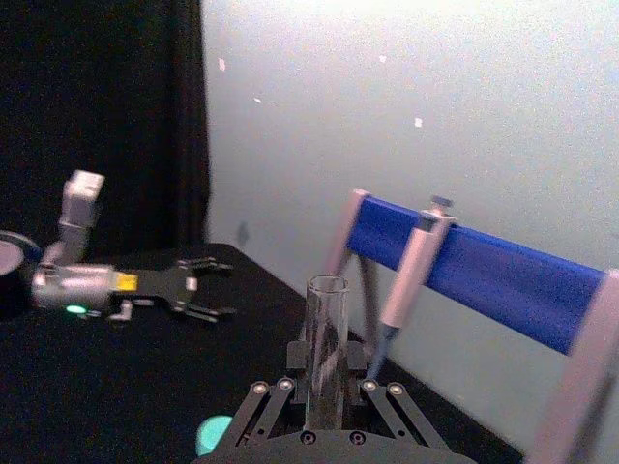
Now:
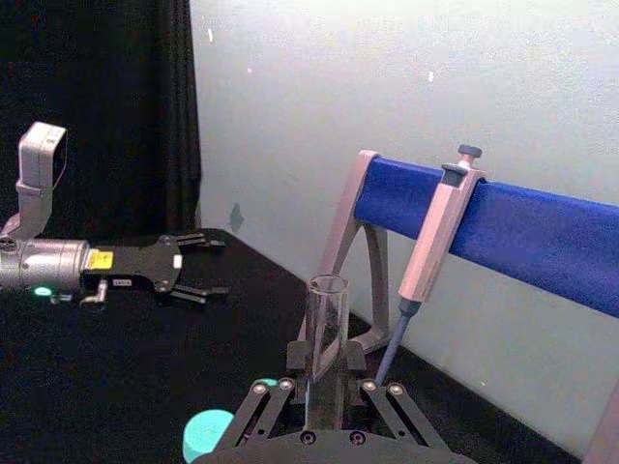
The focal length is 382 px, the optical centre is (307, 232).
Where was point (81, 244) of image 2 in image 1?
[109, 268]
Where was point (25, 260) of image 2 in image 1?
[63, 283]
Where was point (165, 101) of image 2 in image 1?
[179, 124]
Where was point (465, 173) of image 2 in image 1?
[437, 220]
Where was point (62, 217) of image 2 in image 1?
hidden
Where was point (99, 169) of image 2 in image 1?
[116, 188]
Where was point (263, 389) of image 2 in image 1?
on the gripper
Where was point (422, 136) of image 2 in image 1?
[410, 174]
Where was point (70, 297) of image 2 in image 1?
[98, 314]
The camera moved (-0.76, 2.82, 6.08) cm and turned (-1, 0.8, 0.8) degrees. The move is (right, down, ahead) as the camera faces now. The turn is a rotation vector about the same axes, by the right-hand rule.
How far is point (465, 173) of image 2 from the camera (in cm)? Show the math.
Same point in image 1: (437, 220)
Lens distortion: small
With the camera's turn undone = (437, 220) rotated by (1, -0.8, -0.8) degrees = (431, 212)
Parallax in y = 212 - 173 = 39 px
Pixels from centre = 212 - 232 = -20 px
Depth = (focal length × move down - pixels from centre × move ahead) / parallax = (382 × 2.82 - (-20) × 6.08) / 39 = (1077.24 - (-121.6)) / 39 = 1198.84 / 39 = 30.7 cm
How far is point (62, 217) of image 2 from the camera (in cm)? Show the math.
Same point in image 1: hidden, so can't triangulate
Depth by eye ≈ 89.2 cm
